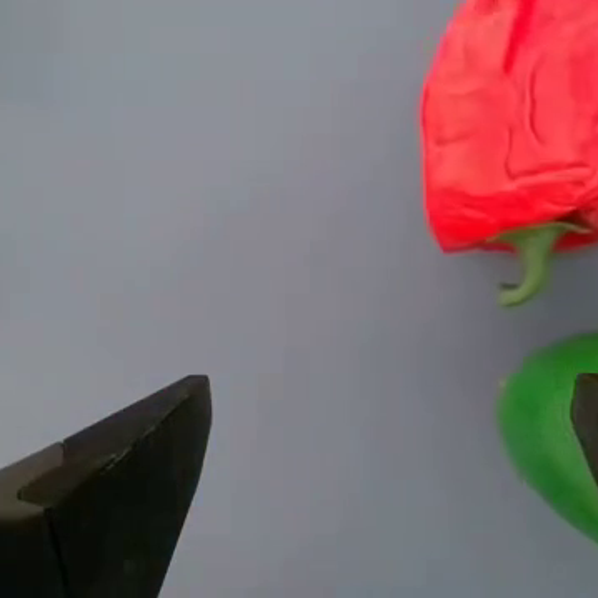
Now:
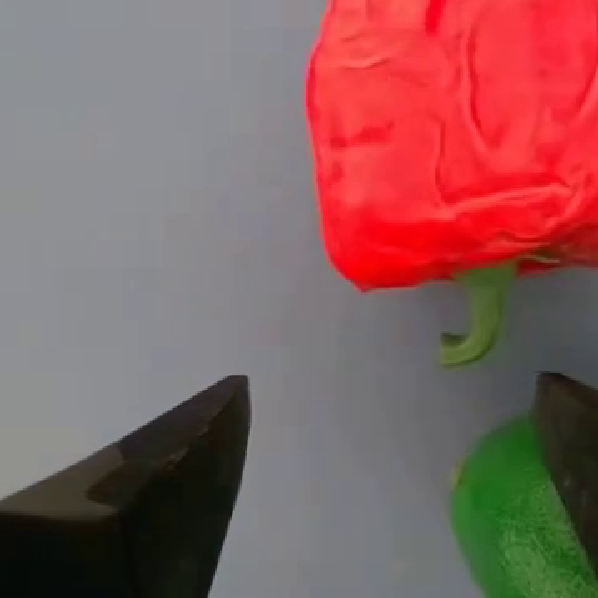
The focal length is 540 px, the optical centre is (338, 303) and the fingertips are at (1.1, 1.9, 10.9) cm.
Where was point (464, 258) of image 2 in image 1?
[520, 218]
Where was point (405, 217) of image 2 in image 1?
[483, 190]
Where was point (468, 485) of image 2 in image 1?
[514, 395]
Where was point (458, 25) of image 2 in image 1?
[524, 69]
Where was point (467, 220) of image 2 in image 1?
[524, 191]
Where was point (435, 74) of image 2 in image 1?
[507, 99]
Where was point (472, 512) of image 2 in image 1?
[518, 413]
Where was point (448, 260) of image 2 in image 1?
[510, 219]
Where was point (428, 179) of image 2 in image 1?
[500, 164]
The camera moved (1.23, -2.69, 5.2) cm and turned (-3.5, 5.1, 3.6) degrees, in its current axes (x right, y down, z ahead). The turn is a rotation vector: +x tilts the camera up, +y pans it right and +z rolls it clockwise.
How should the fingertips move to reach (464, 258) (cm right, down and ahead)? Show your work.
In image 1: (520, 218)
Lens distortion: small
With the camera's turn undone = (520, 218) rotated by (3.5, -5.1, -3.6) degrees = (463, 177)
Disparity in y = 177 - 258 = -81 px
Pixels from centre = 177 - 303 = -126 px
Depth = (focal length * move down - pixels from centre * move ahead) / disparity = (540 * (-2.69) - (-126) * 5.2) / (-81) = (-1452.6 - (-655.2)) / (-81) = -797.4 / (-81) = 9.8 cm
Right of the camera = (x - centre x) * depth / focal length = (464 - 338) * 9.8 / 540 = 2.3 cm
Down from the camera = (y - centre y) * depth / focal length = (258 - 303) * 9.8 / 540 = -0.8 cm
From the fingertips = (right, down, depth) - fingertips = (2.3, -0.8, 9.8) - (1.1, 1.9, 10.9) = (1.2, -2.7, -1.1) cm
Would closing now pinch that exact spot? no
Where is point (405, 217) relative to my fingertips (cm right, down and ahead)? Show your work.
In image 1: (483, 190)
Lens distortion: small
With the camera's turn undone = (483, 190) rotated by (3.5, -5.1, -3.6) degrees = (426, 150)
Disparity in y = 150 - 217 = -67 px
Pixels from centre = 150 - 303 = -153 px
Depth = (focal length * move down - pixels from centre * move ahead) / disparity = (540 * (-2.69) - (-153) * 5.2) / (-67) = (-1452.6 - (-795.6)) / (-67) = -657 / (-67) = 9.8 cm
Right of the camera = (x - centre x) * depth / focal length = (405 - 338) * 9.8 / 540 = 1.2 cm
Down from the camera = (y - centre y) * depth / focal length = (217 - 303) * 9.8 / 540 = -1.6 cm
From the fingertips = (right, down, depth) - fingertips = (1.2, -1.6, 9.8) - (1.1, 1.9, 10.9) = (0.1, -3.5, -1.1) cm
Would closing now pinch that exact spot? no
